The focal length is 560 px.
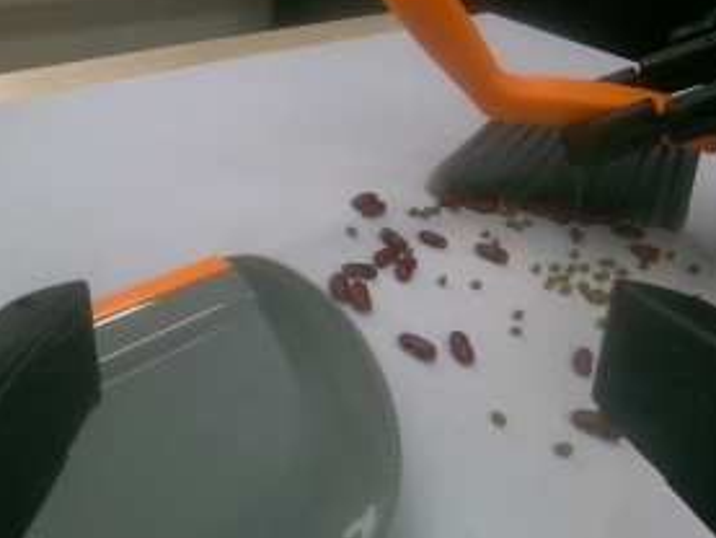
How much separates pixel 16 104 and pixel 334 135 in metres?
0.205

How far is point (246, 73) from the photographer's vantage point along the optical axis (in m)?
0.428

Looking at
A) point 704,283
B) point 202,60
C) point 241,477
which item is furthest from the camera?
point 202,60

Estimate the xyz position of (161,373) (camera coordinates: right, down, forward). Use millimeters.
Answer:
(-70, 37, 194)

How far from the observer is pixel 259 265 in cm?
22.7

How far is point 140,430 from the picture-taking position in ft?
0.576

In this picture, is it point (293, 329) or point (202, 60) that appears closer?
point (293, 329)

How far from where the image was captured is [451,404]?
0.211m

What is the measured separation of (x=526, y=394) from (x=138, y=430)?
14.2cm

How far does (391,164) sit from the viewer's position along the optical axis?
35.0cm

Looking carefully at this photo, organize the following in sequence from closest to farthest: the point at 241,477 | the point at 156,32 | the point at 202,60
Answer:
1. the point at 241,477
2. the point at 202,60
3. the point at 156,32

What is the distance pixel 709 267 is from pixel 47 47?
1.501 meters

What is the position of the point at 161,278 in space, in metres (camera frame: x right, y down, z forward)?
(-0.083, 0.004, 0.229)

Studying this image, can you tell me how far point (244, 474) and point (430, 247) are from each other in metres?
0.155

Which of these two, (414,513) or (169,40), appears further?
(169,40)

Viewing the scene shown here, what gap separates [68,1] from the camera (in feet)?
4.270

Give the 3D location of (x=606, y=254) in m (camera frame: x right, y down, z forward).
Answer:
(0.127, -0.007, 0.307)

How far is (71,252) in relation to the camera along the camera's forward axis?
0.780ft

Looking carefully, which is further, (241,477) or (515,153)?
(515,153)

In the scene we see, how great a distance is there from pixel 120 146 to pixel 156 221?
81mm

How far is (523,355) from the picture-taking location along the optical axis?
238 millimetres

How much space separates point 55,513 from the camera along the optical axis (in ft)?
0.491

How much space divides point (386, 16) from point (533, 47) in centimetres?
18.5
